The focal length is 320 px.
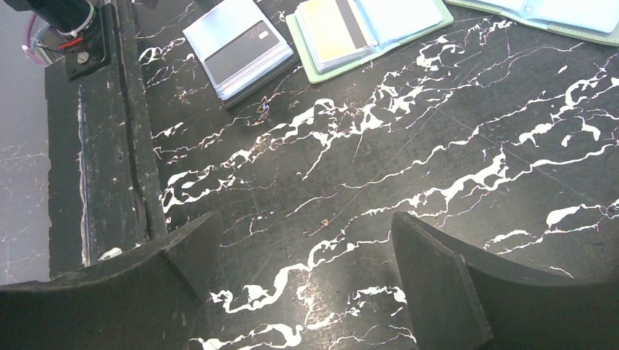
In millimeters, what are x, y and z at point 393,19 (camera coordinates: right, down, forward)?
(87, -167, 331)

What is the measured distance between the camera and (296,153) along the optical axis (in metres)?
0.32

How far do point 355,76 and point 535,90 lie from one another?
164 mm

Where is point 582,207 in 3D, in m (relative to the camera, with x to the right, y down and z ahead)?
(0.211, 0.023, 0.242)

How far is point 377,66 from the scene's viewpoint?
1.080 feet

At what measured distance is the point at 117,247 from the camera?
0.35 m

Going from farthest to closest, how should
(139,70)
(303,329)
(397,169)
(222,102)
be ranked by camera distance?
(139,70), (222,102), (397,169), (303,329)

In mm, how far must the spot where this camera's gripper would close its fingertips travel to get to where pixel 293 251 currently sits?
152

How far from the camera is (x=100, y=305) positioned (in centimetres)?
6.3

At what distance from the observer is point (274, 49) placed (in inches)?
13.77

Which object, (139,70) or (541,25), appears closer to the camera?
(541,25)

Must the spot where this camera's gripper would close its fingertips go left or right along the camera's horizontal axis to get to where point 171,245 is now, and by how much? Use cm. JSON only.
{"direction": "left", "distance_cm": 4.2}

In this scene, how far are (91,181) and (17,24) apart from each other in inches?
15.22

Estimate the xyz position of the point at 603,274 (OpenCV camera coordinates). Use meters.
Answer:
(0.212, 0.070, 0.226)

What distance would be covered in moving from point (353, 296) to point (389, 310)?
0.03 meters

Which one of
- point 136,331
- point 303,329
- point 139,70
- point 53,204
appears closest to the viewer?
point 136,331

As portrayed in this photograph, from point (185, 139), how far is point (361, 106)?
0.672 ft

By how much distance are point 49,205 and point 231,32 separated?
312 mm

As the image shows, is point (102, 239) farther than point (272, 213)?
Yes

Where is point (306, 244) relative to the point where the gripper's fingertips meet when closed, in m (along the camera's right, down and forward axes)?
(-0.002, 0.042, 0.142)

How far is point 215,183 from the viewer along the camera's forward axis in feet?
1.11

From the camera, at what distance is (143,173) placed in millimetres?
371

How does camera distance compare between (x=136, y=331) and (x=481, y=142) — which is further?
(x=481, y=142)

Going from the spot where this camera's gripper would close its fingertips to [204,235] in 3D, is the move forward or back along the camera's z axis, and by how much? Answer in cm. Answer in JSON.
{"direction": "back", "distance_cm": 2.5}

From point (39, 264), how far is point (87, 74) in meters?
0.27

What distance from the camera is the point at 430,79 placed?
0.31 meters

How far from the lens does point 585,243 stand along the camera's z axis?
23.5cm
